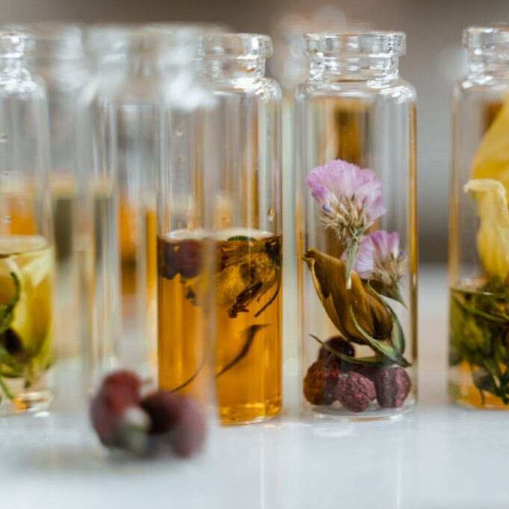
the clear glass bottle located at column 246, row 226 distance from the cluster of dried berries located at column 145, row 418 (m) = 0.04
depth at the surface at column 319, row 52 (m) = 0.30
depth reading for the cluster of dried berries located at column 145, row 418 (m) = 0.28
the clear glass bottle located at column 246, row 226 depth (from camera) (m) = 0.30
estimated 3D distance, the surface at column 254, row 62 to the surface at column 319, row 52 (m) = 0.01
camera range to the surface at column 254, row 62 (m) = 0.30
